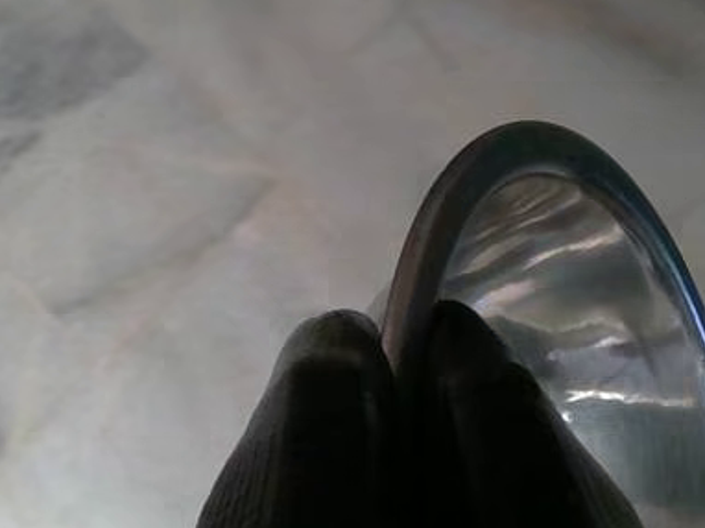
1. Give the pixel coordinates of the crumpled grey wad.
not visible
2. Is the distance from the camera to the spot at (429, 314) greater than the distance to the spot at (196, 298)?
no
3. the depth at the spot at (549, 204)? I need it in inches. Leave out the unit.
6.1
